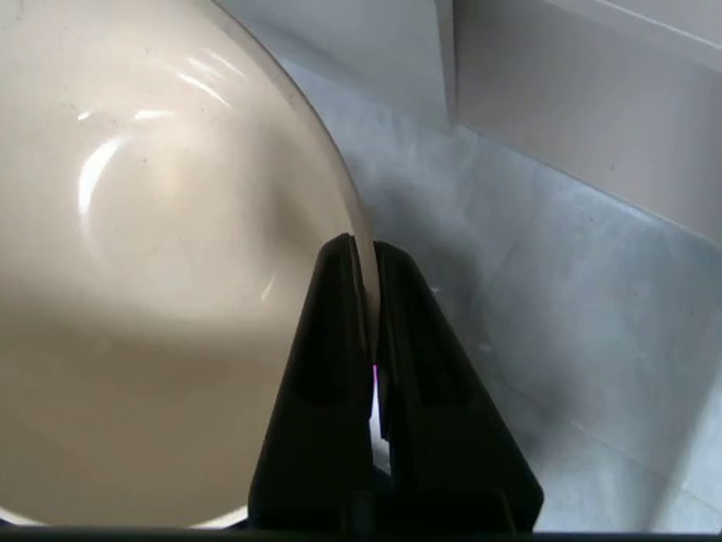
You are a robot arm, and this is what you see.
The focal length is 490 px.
the surface at (239, 83) distance from the bowl at (75, 258):
0.098 m
the bowl at (75, 258) camera depth:
0.181 m
more remote of the surface at (143, 440) and the surface at (506, 282):
The surface at (506, 282)
camera-to-surface at (91, 449) distance:
0.170 m
direct distance the surface at (576, 446)–the surface at (91, 449):
0.628 m
camera depth of the surface at (239, 83):
0.138 m
the surface at (244, 271)–the surface at (143, 440) distance:
0.072 m
measured depth of the surface at (706, 306):
0.585 m
